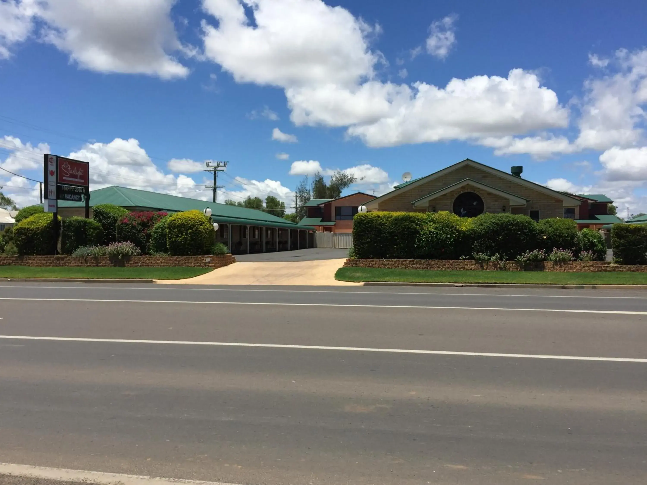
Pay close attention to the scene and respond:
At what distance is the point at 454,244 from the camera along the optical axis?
20.7 meters

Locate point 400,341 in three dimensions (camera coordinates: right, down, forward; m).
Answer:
(1.23, 1.59, 7.56)

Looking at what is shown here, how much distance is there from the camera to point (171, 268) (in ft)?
70.3

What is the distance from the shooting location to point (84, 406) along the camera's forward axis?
192 inches

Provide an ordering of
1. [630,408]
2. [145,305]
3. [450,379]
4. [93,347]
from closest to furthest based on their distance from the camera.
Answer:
[630,408] < [450,379] < [93,347] < [145,305]

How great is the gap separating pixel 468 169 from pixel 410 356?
23666mm

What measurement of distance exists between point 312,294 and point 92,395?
9202mm

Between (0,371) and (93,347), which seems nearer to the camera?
(0,371)

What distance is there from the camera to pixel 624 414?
15.0 feet

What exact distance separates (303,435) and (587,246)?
19.6m

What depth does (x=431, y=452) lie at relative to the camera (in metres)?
3.85

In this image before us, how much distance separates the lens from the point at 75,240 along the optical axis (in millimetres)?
23641

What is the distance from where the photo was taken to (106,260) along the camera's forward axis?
22703mm

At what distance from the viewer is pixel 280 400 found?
501 cm

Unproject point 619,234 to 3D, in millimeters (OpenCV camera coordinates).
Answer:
(11981, -310, 19172)

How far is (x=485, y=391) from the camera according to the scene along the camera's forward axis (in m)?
5.22

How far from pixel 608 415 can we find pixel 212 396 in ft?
13.1

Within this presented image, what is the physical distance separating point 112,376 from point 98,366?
1.84 ft

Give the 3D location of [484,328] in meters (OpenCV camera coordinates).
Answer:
(2.92, 1.56, 8.57)

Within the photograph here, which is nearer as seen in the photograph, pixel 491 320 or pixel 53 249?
pixel 491 320

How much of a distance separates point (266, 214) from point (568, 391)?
44.5 meters

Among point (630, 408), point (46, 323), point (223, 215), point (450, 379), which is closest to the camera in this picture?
point (630, 408)

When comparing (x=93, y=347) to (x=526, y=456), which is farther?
(x=93, y=347)
